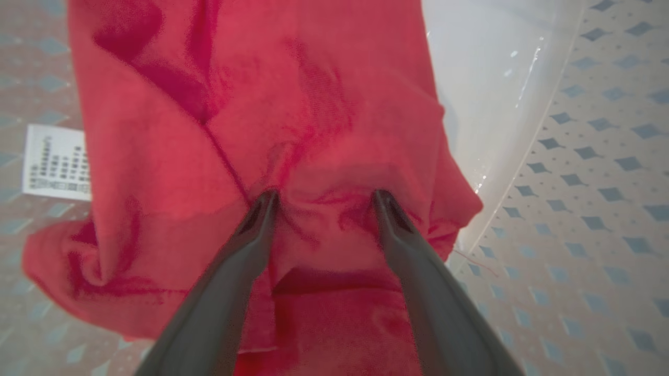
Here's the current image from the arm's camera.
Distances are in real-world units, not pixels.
Straight-line distance, the spot at pixel (470, 72) to the spot at pixel (540, 192): 2.6 inches.
Of the spot at pixel (470, 72) and the spot at pixel (540, 192), the one with the larger depth is the spot at pixel (470, 72).
The range from the camera to the spot at pixel (467, 22) is 4.8 inches.
